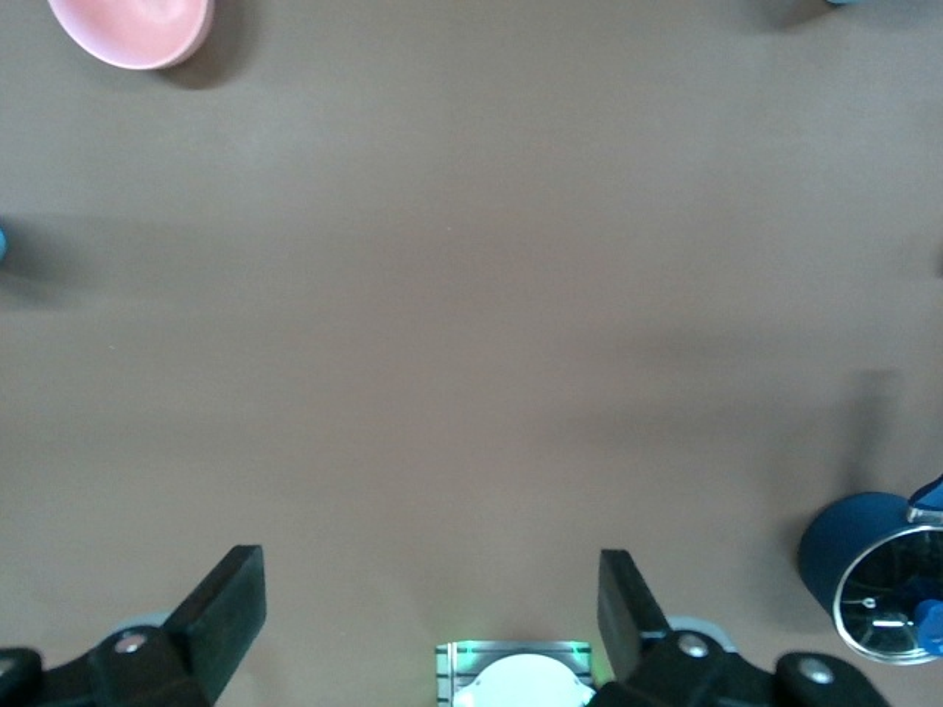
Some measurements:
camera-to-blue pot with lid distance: 60.3 cm
